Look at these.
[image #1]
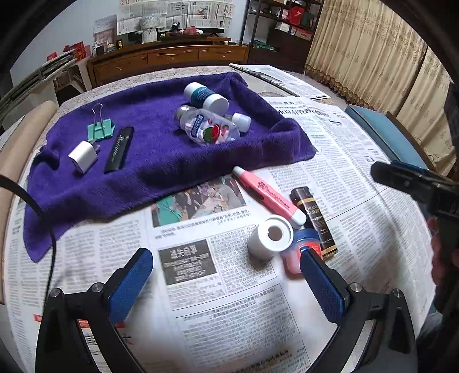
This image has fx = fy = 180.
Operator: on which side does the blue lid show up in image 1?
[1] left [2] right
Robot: [2] right
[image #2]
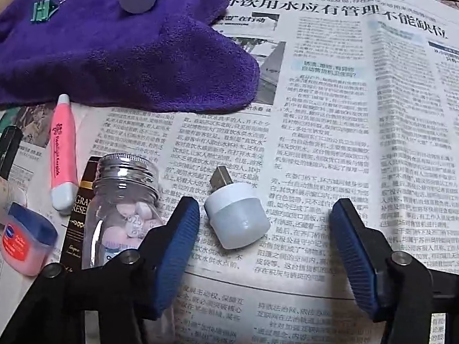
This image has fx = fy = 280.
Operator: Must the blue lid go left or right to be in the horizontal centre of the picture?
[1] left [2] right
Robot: [2] right
